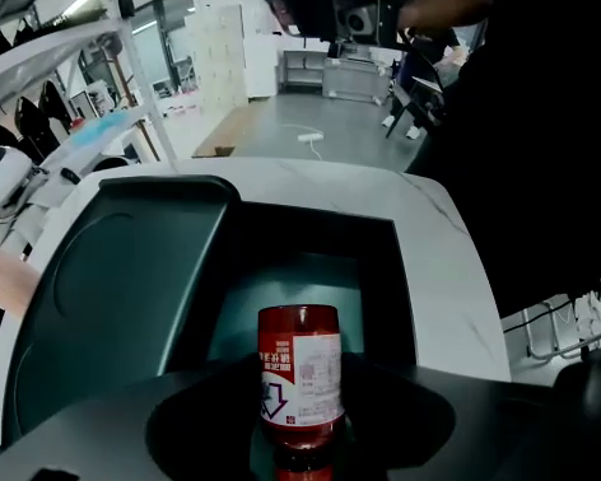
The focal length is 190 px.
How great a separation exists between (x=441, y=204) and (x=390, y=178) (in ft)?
0.264

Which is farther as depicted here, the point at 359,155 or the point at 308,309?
the point at 359,155

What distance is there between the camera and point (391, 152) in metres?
1.765

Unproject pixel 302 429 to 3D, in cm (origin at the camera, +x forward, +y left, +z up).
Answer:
(7.0, -0.1, -9.4)

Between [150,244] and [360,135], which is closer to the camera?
[150,244]

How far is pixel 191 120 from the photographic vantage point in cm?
233.6

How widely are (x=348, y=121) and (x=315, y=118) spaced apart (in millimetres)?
401

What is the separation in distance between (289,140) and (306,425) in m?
2.066

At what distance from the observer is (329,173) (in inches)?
10.08

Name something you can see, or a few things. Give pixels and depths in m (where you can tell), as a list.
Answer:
- red bottle (302,363): 0.081 m
- box (113,306)

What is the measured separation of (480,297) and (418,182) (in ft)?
0.589

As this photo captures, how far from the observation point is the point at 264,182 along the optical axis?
0.797ft

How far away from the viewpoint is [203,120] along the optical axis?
2.399 metres

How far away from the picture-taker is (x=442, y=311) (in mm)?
146

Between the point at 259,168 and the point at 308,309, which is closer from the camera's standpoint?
the point at 308,309

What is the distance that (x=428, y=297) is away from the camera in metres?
0.154

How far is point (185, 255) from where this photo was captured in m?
0.110

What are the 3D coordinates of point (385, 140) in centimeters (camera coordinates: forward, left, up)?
(190.0, -90.8, 110.3)
